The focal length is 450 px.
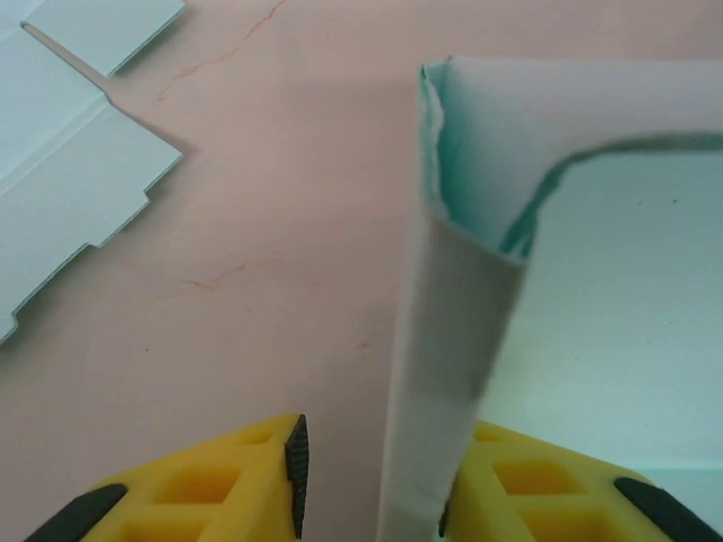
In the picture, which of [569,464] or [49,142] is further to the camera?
[49,142]

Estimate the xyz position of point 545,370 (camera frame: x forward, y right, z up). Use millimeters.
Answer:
(122, 51, -28)

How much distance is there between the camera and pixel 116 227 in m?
0.121

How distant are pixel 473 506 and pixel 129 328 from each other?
0.339 ft

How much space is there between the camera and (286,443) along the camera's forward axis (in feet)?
0.258

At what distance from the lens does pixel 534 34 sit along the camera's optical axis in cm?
15.9

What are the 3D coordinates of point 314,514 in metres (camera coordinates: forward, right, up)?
(0.114, -0.012, -0.063)

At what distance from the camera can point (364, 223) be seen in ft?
0.447

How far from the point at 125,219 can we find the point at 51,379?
0.157 feet

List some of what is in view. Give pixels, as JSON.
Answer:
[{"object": "upright side wall", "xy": [452, 339]}]

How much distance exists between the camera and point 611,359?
0.123 metres

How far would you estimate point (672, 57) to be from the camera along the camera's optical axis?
0.159 metres

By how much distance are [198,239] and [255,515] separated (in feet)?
0.297

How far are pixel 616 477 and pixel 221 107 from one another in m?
0.143

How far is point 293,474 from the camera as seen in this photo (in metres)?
0.085

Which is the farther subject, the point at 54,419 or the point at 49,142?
the point at 49,142

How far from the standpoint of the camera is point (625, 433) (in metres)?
0.119
